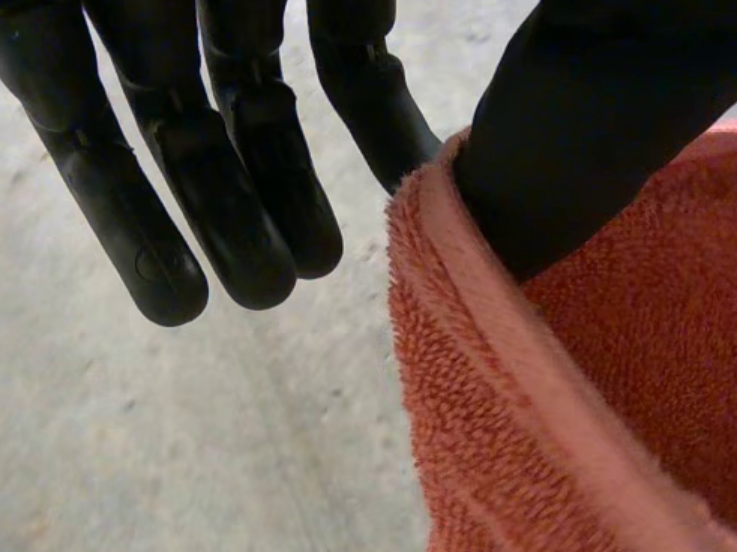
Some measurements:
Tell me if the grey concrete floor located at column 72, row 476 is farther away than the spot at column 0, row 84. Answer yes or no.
No.
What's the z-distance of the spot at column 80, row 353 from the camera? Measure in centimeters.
58 cm.
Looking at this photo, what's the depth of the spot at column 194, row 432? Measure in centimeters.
59 cm.
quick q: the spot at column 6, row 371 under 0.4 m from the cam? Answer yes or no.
No.
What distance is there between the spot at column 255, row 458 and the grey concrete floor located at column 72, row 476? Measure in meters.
0.18 m.
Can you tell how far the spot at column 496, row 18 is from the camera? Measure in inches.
37 in.
